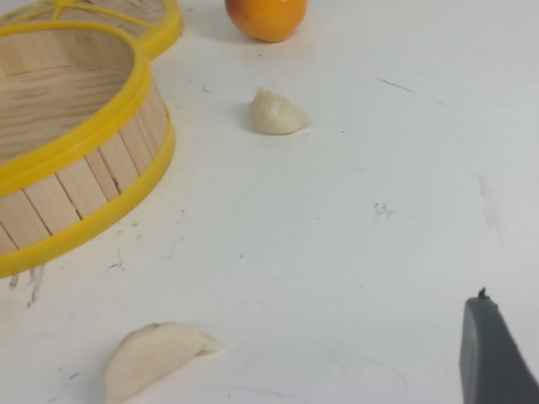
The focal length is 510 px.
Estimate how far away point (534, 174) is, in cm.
32.6
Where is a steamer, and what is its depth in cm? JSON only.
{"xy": [80, 186], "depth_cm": 30.2}
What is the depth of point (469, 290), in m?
0.266
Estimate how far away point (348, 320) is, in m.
0.260
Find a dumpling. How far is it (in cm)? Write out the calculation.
Position in the image: (275, 113)
Edges: (249, 106), (307, 127)
Span in the image = √((307 − 249)² + (127 − 106)²) = 62 px
True span ≈ 4.7 cm
Distance from the camera = focal length × true span / span in the image = 510 × 4.7 / 62 = 38.7 cm
